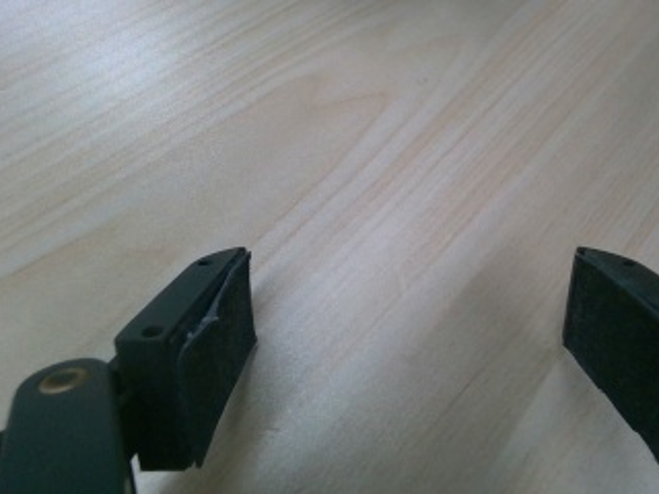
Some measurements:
Operator: From the camera's point of view, which is nearer: the spot at column 190, row 291 or the spot at column 79, row 161? Use a full sentence.
Robot: Of the spot at column 190, row 291 and the spot at column 79, row 161, nearest the camera position is the spot at column 190, row 291.
Operator: Distance of the spot at column 655, row 241 from the lens? Answer in millimetres. No need to be exact. Use a full sentence.
Robot: The spot at column 655, row 241 appears at a camera distance of 119 mm.
Operator: Measure the straight-line distance from the spot at column 655, row 241 to the spot at column 439, row 196. Answer in millimetres. No need to be exact. Use a full sentence.
Robot: The distance separating the spot at column 655, row 241 and the spot at column 439, row 196 is roughly 62 mm.
Operator: depth of the spot at column 439, row 196
Answer in millimetres. No need to be exact. Use a full sentence.
Robot: The distance between the camera and the spot at column 439, row 196 comes out to 126 mm.
Operator: Depth estimate for the spot at column 235, row 299, please. Answer in millimetres. No need to be exact. Use a full sentence.
Robot: Seen from the camera, the spot at column 235, row 299 lies at a depth of 83 mm.
